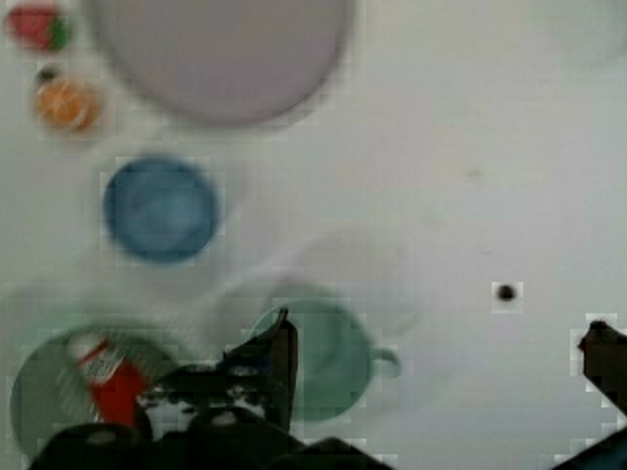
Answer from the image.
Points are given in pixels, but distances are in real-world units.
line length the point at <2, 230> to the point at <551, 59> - 56 cm.
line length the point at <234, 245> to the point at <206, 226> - 3 cm.
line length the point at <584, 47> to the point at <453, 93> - 13 cm.
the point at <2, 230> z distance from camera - 60 cm.
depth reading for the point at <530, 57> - 59 cm.
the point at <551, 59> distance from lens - 58 cm.
